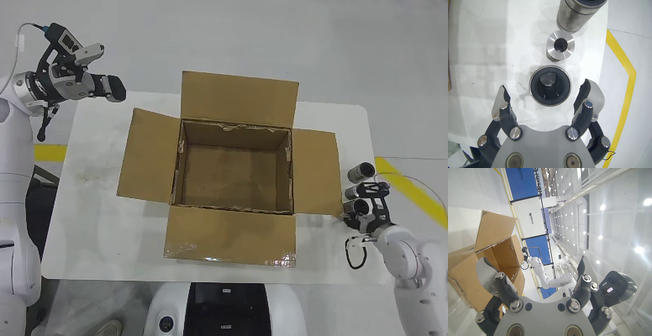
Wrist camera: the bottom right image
1. In terms of depth, which comes first from the camera: the spot at pixel [527, 237] or the box at [496, 235]? Answer in a sentence.
The spot at pixel [527, 237] and the box at [496, 235] differ in depth, and the closer of them is the box at [496, 235].
2. What depth does the camera see the spot at pixel [547, 200] at? A rough figure will do. Answer in a sentence.
In camera coordinates, the spot at pixel [547, 200] has a depth of 6.4m.
3. distance the box at [496, 235] and the spot at pixel [547, 200]
A rough figure will do. Answer in a sentence.
The actual distance between the box at [496, 235] and the spot at pixel [547, 200] is close to 7.6m.
4. Tell me how far into the scene the spot at pixel [570, 221] sits, measured from the camera. A rough figure will do. Answer in a sentence.
In this image, the depth of the spot at pixel [570, 221] is roughly 7.8m.
5. Of the two, the spot at pixel [523, 191] and the spot at pixel [592, 200], which is closest to the camera? Answer in a sentence.
Of the spot at pixel [523, 191] and the spot at pixel [592, 200], the camera is closer to the spot at pixel [523, 191].
6. Tell me the distance from the camera to the spot at pixel [557, 264]. A rough figure will do. Answer in a sentence.
The camera's distance to the spot at pixel [557, 264] comes out to 7.8m.
7. what is distance of the spot at pixel [601, 256] to the camera
A rough figure will do. Answer in a sentence.
The spot at pixel [601, 256] sits 5.4m from the camera.
